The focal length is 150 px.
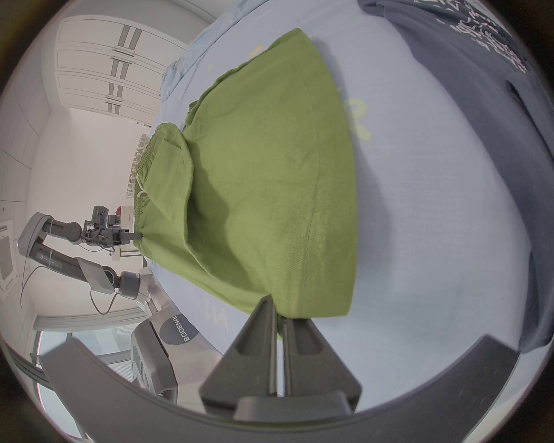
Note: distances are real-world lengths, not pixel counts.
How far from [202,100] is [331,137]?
0.652ft

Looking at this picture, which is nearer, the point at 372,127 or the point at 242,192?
the point at 372,127

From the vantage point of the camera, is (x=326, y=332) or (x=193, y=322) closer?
(x=326, y=332)

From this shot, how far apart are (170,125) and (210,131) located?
15.0 centimetres

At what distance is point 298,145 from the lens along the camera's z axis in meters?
0.09

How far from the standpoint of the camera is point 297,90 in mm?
93

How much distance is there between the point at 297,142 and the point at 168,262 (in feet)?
0.77

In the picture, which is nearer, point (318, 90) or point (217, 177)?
point (318, 90)

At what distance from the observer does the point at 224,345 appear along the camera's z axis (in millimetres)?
141

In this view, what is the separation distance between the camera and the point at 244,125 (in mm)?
125

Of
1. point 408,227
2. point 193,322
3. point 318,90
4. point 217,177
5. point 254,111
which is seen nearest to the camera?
point 408,227

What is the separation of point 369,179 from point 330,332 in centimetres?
9.5

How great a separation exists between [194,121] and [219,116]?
53 mm

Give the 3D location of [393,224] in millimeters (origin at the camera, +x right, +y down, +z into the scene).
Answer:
(60, 1, 65)

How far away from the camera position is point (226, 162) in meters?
0.14

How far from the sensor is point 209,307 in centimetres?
15.5

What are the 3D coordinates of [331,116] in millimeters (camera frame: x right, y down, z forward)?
(34, -67, 80)

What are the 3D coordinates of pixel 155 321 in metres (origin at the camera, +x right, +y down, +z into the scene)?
(-0.234, 0.193, 0.204)

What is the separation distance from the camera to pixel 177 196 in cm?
18.7

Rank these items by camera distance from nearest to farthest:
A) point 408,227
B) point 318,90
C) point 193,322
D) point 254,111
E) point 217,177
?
point 408,227
point 318,90
point 254,111
point 217,177
point 193,322

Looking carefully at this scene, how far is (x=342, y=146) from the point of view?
76mm

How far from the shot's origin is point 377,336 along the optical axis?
0.201 feet

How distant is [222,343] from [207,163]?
0.22m
